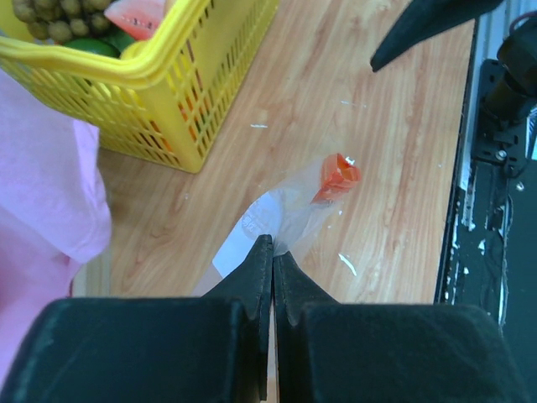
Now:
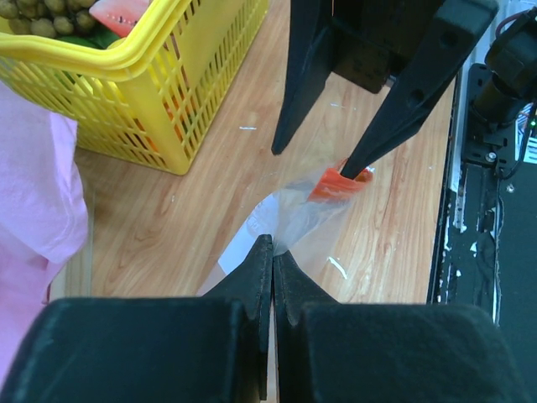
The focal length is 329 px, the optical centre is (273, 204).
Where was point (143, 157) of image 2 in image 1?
[157, 156]
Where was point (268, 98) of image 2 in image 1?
[278, 96]
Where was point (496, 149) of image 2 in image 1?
[506, 147]
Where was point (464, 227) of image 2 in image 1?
[472, 225]
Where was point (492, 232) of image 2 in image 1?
[500, 231]
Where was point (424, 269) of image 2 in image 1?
[433, 266]
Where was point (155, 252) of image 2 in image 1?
[170, 248]
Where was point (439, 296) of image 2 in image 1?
[446, 293]
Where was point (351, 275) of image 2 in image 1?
[361, 272]
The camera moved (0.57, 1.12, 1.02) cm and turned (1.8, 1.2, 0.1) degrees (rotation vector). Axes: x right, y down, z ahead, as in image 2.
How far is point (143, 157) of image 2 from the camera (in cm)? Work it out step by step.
Match in image 1: (157, 156)
Lens distortion: small
Without the rotation = (157, 156) rotated by (-1.8, -1.2, -0.1) degrees = (150, 166)
Shift in y = 166 - 157 = 9 px, too small to triangulate
Depth: about 44.0 cm
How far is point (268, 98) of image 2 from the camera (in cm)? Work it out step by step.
Match in image 1: (278, 96)
Lens distortion: small
Without the rotation = (278, 96) rotated by (-1.8, -1.2, -0.1) degrees = (271, 107)
Shift in y = 107 - 98 = 9 px, too small to triangulate
Depth: about 53.1 cm
